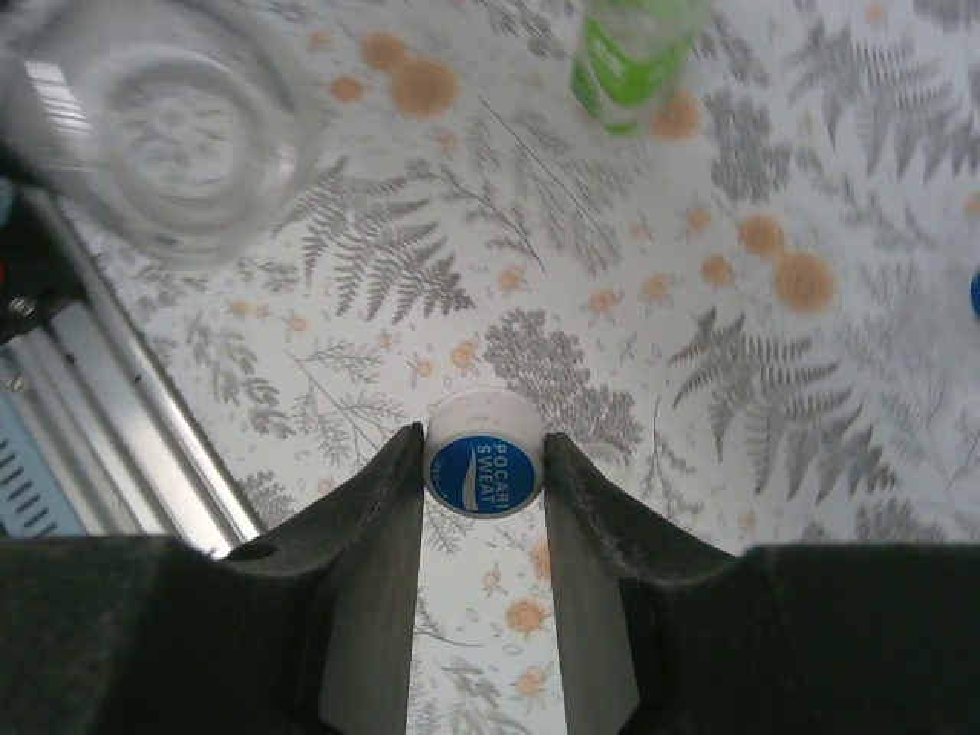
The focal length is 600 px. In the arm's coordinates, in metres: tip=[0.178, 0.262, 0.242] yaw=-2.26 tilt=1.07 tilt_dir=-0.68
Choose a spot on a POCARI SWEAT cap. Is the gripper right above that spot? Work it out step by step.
POCARI SWEAT cap: at (484, 475)
Where the gripper would land: (485, 442)
Gap right in the image: about 0.000 m
Gap up in the image: about -0.008 m
Image right, in the arm's axes = (cos(yaw), sin(yaw)) = (cos(-2.26), sin(-2.26)) = (-0.636, -0.772)
Image up, in the arm's axes = (-sin(yaw), cos(yaw)) = (0.772, -0.636)
Move = gap right * image right + gap up * image up = 0.000 * (-0.636, -0.772) + (-0.008) * (0.772, -0.636) = (-0.006, 0.005) m
Goal = tip + move = (0.178, 0.262) + (-0.006, 0.005) = (0.172, 0.267) m
Length of the move = sqrt((-0.006)^2 + 0.005^2) = 0.008 m
Lined up (within 0.02 m)? 0.008 < 0.02, so yes
